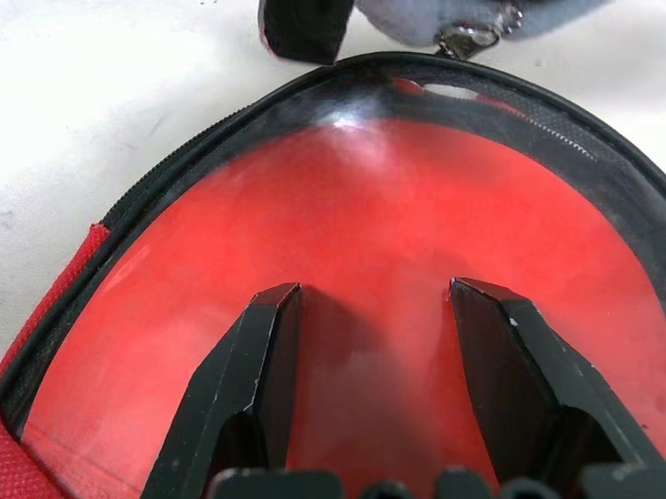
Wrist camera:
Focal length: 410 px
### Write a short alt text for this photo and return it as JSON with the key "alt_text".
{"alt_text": "Two black gripper fingers over a rounded red item with a black border, on a pale surface"}

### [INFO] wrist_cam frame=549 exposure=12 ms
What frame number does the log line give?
The log line gives frame number 549.

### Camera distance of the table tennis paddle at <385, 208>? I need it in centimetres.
11.8 cm.

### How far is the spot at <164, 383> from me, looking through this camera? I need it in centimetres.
9.5 cm.

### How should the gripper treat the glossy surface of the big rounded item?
Gently, without scratching it

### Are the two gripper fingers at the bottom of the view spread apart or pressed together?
Spread apart

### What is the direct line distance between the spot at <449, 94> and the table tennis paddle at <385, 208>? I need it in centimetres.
4.4 cm.

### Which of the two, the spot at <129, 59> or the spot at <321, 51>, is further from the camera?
The spot at <129, 59>.

